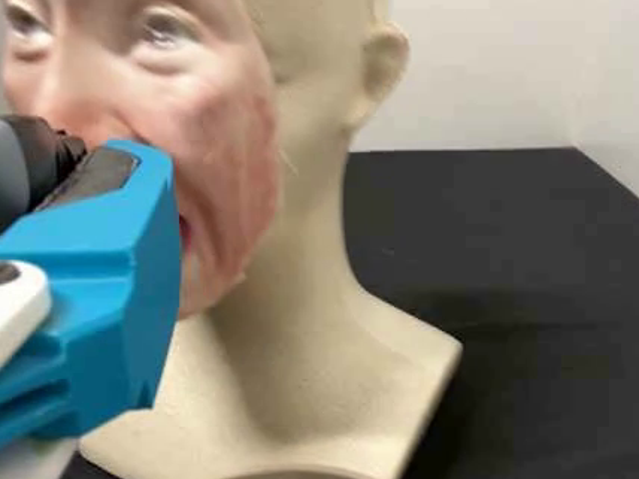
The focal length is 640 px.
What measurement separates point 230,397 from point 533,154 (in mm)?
648

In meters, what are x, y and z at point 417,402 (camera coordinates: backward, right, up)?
(-0.346, 0.054, -0.090)

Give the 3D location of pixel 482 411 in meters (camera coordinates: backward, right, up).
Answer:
(-0.411, 0.108, -0.114)

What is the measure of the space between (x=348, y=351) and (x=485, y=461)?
112mm

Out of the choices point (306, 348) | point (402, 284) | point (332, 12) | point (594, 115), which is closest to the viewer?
point (332, 12)

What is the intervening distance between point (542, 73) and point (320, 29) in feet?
2.166

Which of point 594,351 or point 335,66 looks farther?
point 594,351

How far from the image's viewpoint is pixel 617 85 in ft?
2.519

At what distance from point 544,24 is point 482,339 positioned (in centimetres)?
51.6

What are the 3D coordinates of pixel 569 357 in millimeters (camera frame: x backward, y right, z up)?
(-457, 185, -87)

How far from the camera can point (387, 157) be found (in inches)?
34.45

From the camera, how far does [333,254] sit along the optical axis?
34.1 cm

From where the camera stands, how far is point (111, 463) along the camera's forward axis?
0.365 meters

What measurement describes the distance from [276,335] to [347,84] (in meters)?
0.133

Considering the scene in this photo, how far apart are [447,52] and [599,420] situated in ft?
1.925

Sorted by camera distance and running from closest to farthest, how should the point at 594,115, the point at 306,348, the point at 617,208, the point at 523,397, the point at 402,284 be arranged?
the point at 306,348
the point at 523,397
the point at 402,284
the point at 617,208
the point at 594,115

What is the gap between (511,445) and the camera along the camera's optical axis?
383 millimetres

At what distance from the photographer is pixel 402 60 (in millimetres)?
313

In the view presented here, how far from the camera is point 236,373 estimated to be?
1.138 ft

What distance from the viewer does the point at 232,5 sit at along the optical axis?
9.76 inches

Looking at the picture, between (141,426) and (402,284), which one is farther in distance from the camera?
(402,284)

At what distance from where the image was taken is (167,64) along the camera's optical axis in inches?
9.72
